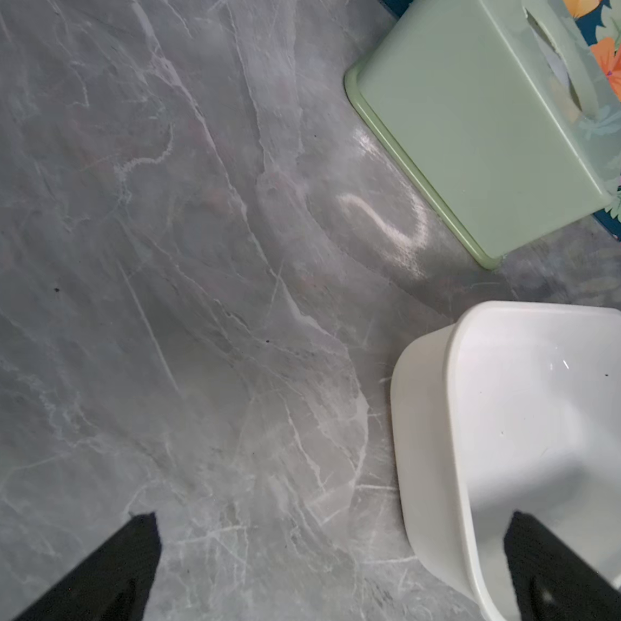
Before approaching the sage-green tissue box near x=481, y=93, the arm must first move 8.9 centimeters right and 10.8 centimeters up.
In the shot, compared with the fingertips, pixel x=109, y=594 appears lower.
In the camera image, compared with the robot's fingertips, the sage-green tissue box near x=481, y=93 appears higher.
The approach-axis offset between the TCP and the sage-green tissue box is 20.2 centimeters.
